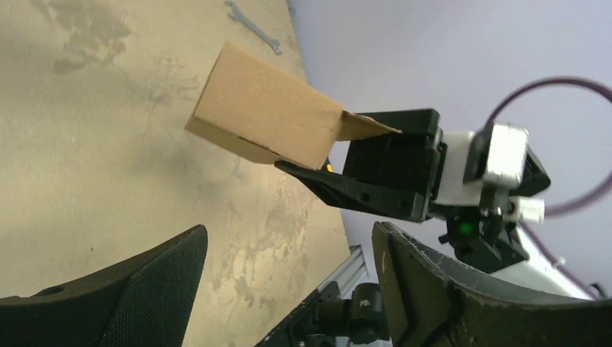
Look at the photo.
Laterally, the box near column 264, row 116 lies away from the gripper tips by 2.3 centimetres left.
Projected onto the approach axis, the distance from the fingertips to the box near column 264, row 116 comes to 8.7 centimetres.
